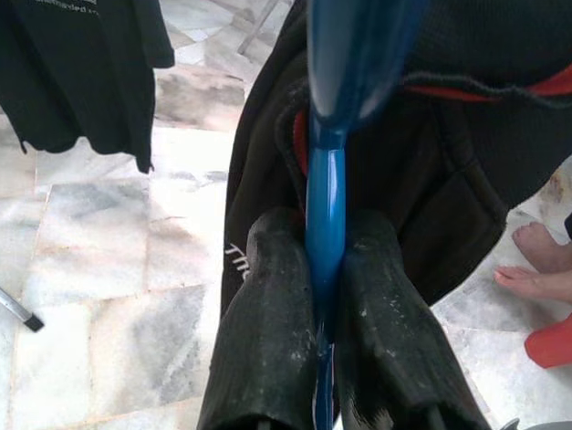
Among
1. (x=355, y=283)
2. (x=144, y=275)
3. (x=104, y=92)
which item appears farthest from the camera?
(x=144, y=275)

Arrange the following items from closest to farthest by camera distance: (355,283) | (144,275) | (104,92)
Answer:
(355,283) → (104,92) → (144,275)

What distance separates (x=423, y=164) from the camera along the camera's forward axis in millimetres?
111

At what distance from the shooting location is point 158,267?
0.87 meters

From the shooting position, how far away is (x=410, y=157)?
0.11 metres

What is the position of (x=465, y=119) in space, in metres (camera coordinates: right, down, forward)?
(0.052, -0.028, 0.104)

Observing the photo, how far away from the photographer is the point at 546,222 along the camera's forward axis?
105.5 cm

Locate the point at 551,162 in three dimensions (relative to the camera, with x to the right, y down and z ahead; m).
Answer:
(0.085, -0.017, 0.115)

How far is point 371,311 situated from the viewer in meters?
0.06

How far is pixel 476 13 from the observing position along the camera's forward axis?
86mm

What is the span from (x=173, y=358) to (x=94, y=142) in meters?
0.52

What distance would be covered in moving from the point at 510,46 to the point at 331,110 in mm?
55

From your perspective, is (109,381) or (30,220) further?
(30,220)

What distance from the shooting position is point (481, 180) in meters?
0.11

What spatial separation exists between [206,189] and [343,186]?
0.96 metres

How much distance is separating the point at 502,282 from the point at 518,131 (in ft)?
2.98

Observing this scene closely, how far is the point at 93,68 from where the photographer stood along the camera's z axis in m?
0.66

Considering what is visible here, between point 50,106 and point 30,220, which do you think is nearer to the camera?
point 50,106

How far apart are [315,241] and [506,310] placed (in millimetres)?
1008

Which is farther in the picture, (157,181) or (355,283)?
(157,181)

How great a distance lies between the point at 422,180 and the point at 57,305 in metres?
0.90

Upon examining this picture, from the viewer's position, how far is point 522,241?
987 millimetres

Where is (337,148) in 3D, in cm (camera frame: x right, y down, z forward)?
(1.1, -1.4, 7.6)
